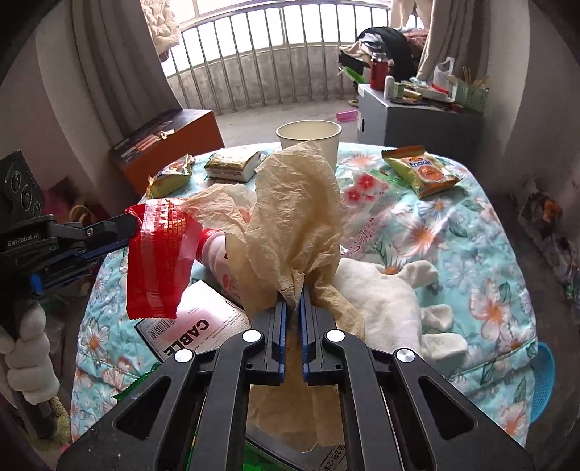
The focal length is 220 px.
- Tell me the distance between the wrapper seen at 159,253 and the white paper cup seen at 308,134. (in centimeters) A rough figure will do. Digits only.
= 22
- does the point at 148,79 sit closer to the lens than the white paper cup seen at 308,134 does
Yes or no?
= No.
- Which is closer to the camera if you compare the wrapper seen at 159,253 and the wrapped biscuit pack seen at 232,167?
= wrapper
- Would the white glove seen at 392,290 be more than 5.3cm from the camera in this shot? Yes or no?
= Yes.
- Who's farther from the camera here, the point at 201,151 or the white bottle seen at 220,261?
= point at 201,151
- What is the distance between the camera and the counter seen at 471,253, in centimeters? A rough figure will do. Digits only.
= 20
